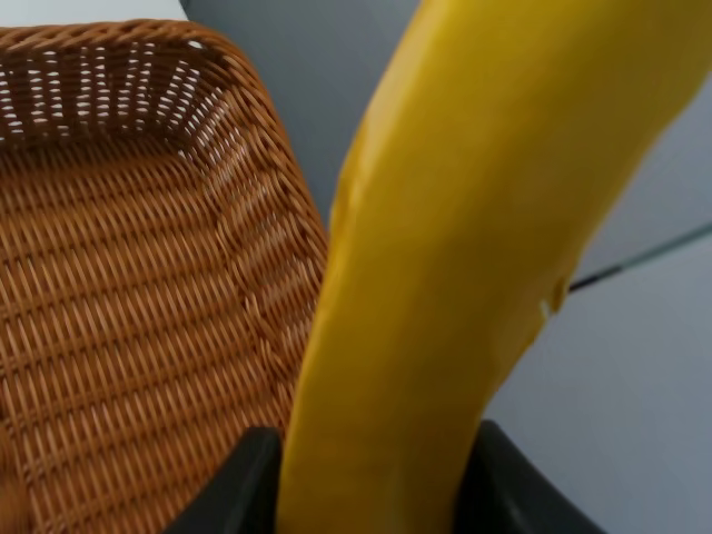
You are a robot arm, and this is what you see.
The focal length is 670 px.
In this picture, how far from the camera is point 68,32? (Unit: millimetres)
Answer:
322mm
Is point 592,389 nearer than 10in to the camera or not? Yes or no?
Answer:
no
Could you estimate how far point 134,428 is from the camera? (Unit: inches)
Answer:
12.9in
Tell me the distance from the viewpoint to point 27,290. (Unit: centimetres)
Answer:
32.6cm
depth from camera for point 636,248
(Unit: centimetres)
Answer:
43.4cm
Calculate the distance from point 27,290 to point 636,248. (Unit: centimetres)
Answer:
35.7cm
